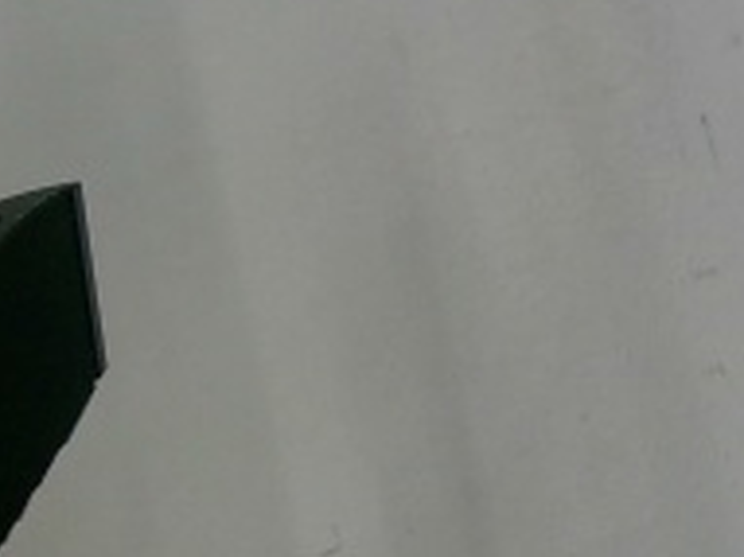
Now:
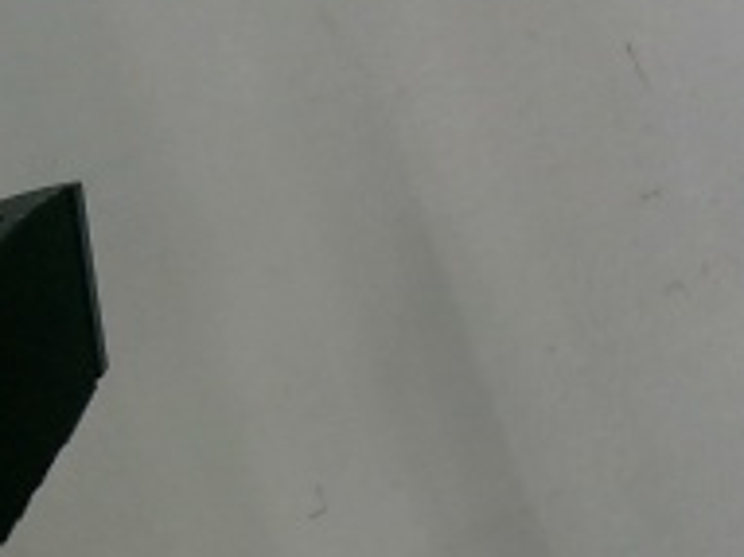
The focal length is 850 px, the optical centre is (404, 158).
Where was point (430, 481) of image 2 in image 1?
[446, 533]
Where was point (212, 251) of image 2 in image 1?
[255, 273]
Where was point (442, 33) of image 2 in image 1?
[515, 78]
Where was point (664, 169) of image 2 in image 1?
[721, 249]
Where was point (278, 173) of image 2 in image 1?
[331, 201]
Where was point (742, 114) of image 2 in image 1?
out of view
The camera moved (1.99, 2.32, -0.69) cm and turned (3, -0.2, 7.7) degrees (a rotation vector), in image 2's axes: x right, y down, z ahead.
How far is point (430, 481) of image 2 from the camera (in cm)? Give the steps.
Match in image 1: (446, 533)
Lens distortion: small
Corrected for the turn = (446, 533) rotated by (-3, 0.2, -7.7) degrees = (504, 578)
Disparity in y = 578 - 481 = 97 px
Pixels from centre = 578 - 158 = 420 px
Depth = (focal length · move down - pixels from centre · move ahead) / disparity = (850 · 2.32 - 420 · (-0.69)) / 97 = (1972 - (-289.8)) / 97 = 2261.8 / 97 = 23.3 cm
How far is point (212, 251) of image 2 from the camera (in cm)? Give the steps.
Match in image 1: (255, 273)
Lens distortion: small
Corrected for the turn = (255, 273) rotated by (-3, 0.2, -7.7) degrees = (277, 337)
Disparity in y = 337 - 251 = 86 px
Pixels from centre = 337 - 158 = 179 px
Depth = (focal length · move down - pixels from centre · move ahead) / disparity = (850 · 2.32 - 179 · (-0.69)) / 86 = (1972 - (-123.51)) / 86 = 2095.51 / 86 = 24.4 cm
